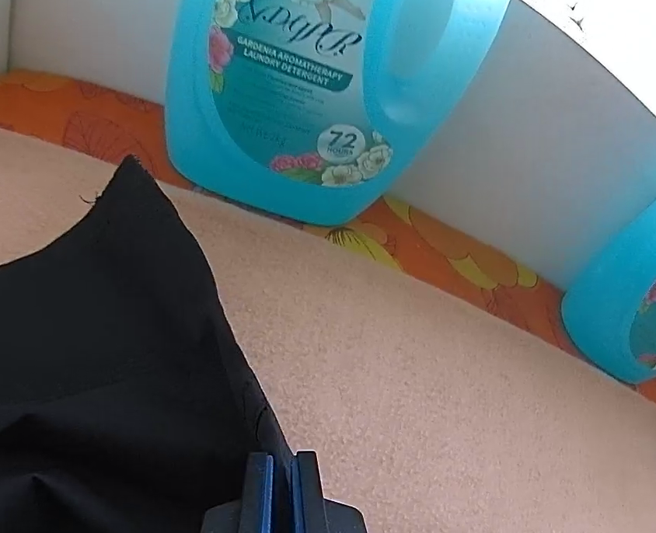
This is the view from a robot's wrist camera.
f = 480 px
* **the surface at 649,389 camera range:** 15.2 in
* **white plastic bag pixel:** no white plastic bag in view
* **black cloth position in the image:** 19,371
